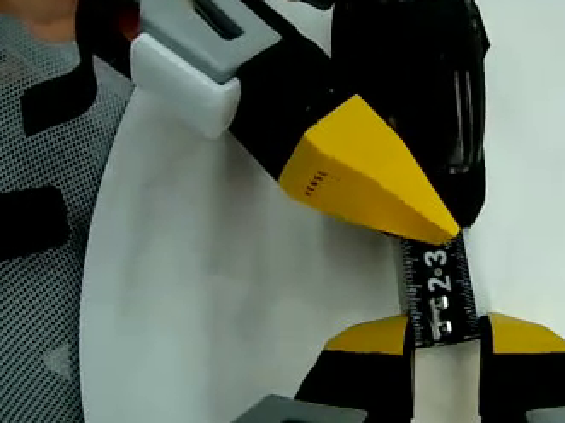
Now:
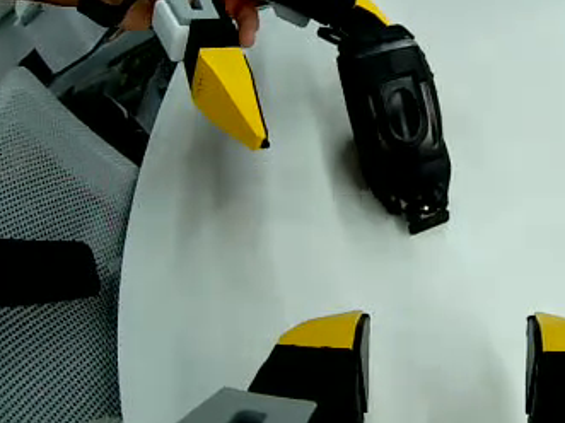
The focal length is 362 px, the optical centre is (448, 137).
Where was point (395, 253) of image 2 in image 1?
[379, 289]
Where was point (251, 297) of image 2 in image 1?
[203, 292]
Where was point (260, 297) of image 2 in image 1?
[212, 295]
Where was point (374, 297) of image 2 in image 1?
hidden
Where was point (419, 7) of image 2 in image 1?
out of view
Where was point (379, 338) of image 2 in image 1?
hidden
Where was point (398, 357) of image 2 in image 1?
hidden
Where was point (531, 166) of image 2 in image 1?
out of view
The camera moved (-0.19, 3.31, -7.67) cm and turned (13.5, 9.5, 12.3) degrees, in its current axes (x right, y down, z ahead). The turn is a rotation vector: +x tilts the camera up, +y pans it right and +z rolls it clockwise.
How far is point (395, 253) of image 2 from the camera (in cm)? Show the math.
Same point in image 1: (379, 289)
Lens distortion: too large to triangulate
Estimated depth: about 18.6 cm
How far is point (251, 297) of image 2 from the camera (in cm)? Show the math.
Same point in image 1: (203, 292)
Lens distortion: too large to triangulate
Estimated depth: about 16.2 cm
